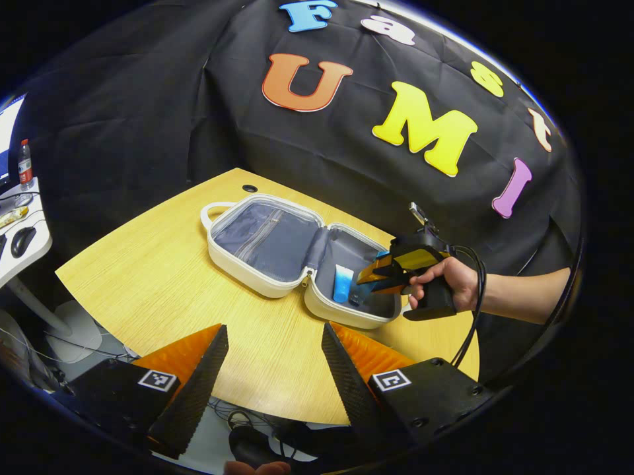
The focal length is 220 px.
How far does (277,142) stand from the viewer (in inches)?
26.99

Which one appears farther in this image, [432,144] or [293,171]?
[293,171]

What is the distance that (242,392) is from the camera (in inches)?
7.46

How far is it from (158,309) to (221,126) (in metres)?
0.757

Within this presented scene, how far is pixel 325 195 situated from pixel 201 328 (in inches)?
26.45

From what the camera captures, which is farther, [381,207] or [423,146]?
[381,207]

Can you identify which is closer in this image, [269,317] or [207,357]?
[207,357]

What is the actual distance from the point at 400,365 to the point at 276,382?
9.08 inches

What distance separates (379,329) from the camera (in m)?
0.406

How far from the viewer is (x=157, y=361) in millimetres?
65

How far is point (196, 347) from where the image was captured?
0.305 ft

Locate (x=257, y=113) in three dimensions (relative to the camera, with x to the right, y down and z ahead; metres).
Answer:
(-0.192, -0.519, 0.620)

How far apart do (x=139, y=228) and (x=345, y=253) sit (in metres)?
0.509

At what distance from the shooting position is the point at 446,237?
2.524 ft

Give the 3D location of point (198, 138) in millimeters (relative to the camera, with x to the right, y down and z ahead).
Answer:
(-448, -458, 643)

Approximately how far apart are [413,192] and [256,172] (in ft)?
1.999

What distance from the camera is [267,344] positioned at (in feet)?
0.895

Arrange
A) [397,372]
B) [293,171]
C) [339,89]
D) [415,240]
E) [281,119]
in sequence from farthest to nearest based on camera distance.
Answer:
[293,171], [281,119], [339,89], [415,240], [397,372]

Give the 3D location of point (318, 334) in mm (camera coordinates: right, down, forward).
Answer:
(9, 192, 330)

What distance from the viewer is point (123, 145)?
0.363 metres

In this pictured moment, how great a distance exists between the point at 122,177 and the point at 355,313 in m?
0.788

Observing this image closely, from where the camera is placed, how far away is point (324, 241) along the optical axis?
1.538ft

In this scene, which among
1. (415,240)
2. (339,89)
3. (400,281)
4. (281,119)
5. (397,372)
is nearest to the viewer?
(397,372)
